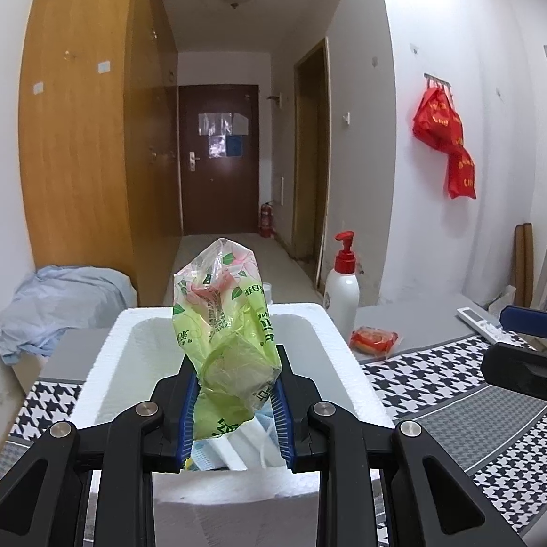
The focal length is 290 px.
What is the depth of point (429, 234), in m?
1.321
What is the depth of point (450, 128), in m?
0.969
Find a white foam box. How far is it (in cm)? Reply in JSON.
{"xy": [252, 512], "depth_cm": 10.1}
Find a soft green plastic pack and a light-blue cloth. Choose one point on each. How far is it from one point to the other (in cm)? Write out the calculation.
Soft green plastic pack: pixel (221, 315), depth ≈ 11.3 cm
Light-blue cloth: pixel (56, 300), depth ≈ 108.2 cm
Difference across the image ≈ 77.0 cm
Depth difference = 108.2 - 11.3 = 96.9 cm
Straight-line distance = √(difference across the image² + depth difference²) = √(77.0² + 96.9²) = 123.8 cm
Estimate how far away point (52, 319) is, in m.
0.968
